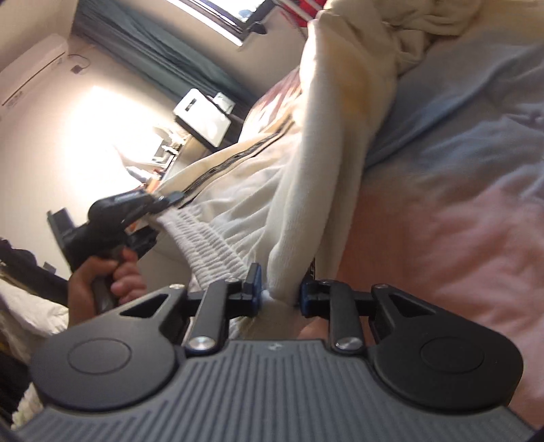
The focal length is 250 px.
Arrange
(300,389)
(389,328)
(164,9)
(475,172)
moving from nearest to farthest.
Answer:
1. (300,389)
2. (389,328)
3. (475,172)
4. (164,9)

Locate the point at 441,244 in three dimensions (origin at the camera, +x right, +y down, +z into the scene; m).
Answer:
(0.124, 0.025, 0.162)

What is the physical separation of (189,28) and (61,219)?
1905mm

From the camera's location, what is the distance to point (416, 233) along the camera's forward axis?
0.605ft

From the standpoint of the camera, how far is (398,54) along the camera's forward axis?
0.269 m

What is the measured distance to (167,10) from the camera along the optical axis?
52.55 inches

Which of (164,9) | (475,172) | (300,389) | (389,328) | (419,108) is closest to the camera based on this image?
(300,389)

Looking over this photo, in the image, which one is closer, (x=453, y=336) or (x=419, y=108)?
(x=453, y=336)

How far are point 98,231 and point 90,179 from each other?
1.535m

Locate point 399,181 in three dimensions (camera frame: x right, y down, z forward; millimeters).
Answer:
(116, -30, 223)

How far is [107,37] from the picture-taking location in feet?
4.584

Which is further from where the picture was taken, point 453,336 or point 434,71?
point 434,71

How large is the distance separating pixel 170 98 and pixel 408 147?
2213mm

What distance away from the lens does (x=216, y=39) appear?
5.116 feet

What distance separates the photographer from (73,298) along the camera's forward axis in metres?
0.195

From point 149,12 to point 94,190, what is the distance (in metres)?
1.449

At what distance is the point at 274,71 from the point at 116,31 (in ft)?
4.633

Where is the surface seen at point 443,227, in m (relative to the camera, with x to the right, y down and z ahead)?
(0.129, 0.012, 0.167)

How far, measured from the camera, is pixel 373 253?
208 millimetres

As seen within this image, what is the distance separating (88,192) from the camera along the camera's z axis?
1.323 metres

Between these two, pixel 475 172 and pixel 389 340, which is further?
pixel 475 172

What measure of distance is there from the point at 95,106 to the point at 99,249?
74.83 inches

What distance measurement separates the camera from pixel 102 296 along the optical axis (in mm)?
219
